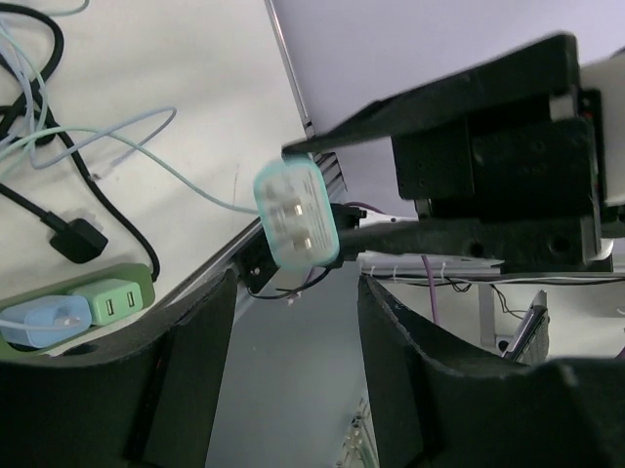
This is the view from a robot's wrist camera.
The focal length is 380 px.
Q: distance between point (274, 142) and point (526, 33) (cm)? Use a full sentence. In the real scene, point (274, 142) and point (526, 33) are separated by 41.9 cm, point to point.
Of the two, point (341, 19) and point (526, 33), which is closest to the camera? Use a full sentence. Comparing point (341, 19) and point (526, 33), the smaller distance from the camera belongs to point (526, 33).
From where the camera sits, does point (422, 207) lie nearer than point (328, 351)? yes
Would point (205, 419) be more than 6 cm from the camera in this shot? yes
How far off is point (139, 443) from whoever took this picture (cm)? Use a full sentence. In camera coordinates, point (139, 443) has a depth of 7.0 cm.
